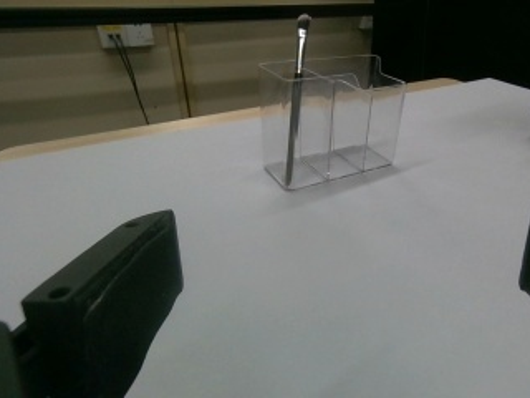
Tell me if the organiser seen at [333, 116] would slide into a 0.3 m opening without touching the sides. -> yes
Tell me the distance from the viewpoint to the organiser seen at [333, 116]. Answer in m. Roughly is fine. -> 0.31
